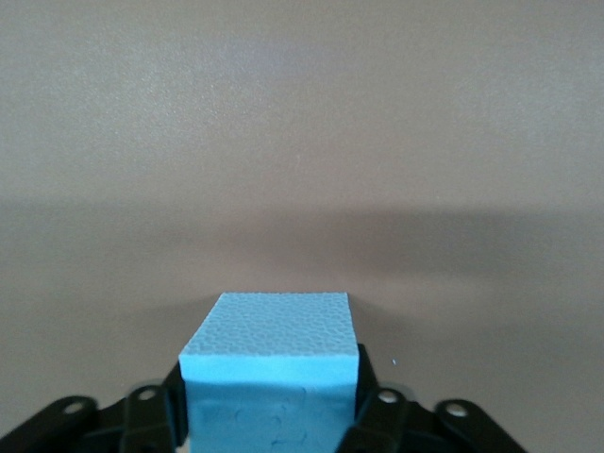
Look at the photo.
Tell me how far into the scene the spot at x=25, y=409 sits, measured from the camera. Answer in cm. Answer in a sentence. From the lens, the spot at x=25, y=409 is about 19.1 centimetres away.
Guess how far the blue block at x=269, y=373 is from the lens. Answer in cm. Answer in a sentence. The blue block at x=269, y=373 appears at a camera distance of 12.0 centimetres.
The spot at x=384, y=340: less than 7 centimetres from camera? no
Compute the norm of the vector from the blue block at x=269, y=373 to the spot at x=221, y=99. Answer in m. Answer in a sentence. As the crow flies, the blue block at x=269, y=373 to the spot at x=221, y=99 is 0.115 metres.
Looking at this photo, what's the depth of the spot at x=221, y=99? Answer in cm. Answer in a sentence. The z-distance from the camera to the spot at x=221, y=99 is 16.1 centimetres.
